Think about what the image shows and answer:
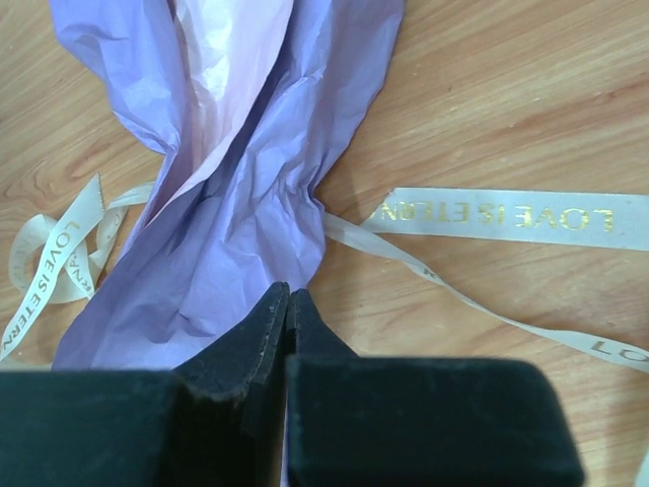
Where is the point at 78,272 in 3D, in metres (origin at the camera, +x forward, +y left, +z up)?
(0.304, 0.177, -0.021)

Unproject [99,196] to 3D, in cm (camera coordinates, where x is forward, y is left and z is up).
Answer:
(32.2, 17.0, 3.6)

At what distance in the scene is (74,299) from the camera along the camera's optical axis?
32.1cm

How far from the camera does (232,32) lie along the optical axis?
0.220 meters

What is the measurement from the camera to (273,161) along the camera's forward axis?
19.7 centimetres

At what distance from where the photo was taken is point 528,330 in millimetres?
213

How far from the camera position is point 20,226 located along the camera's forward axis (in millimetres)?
357

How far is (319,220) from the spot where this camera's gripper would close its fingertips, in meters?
0.077

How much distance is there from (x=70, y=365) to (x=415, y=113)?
0.230 meters

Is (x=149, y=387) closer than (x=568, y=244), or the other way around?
(x=149, y=387)

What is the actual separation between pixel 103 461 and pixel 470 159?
225 millimetres

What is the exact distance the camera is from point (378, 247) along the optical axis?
0.227 m

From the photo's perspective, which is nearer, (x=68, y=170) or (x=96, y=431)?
(x=96, y=431)

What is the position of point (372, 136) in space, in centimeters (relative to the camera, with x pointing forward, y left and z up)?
(24.6, -2.7, 6.0)

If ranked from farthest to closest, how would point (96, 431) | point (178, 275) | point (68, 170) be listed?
point (68, 170)
point (178, 275)
point (96, 431)

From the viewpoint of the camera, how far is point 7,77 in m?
0.373

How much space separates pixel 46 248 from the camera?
0.312 meters

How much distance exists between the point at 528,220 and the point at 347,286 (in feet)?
0.326

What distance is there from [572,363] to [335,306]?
0.392 ft

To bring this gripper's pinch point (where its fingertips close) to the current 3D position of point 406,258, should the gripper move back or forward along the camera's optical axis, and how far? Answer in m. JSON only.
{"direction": "forward", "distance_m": 0.071}

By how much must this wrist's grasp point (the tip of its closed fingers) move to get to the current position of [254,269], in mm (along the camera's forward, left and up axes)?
(54, 21, 5)

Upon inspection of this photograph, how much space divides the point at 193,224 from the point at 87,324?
0.078m

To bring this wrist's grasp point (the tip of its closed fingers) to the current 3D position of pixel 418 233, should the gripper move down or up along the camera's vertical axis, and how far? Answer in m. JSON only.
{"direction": "up", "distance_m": 0.022}

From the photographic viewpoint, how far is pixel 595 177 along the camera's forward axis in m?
0.206

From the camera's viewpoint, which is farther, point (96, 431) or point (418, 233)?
point (418, 233)

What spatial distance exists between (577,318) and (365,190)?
0.399 ft

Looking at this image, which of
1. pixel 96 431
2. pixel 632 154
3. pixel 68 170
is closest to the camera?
pixel 96 431
